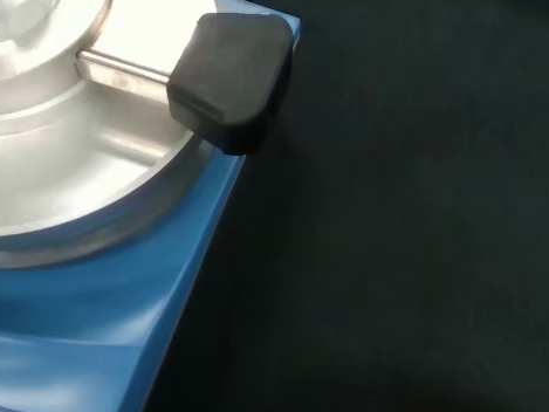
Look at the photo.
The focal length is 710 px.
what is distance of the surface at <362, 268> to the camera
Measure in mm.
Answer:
306 millimeters
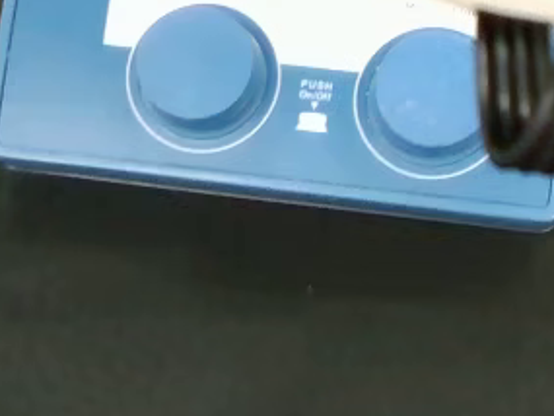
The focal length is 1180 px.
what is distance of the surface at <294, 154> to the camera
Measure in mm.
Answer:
317 millimeters
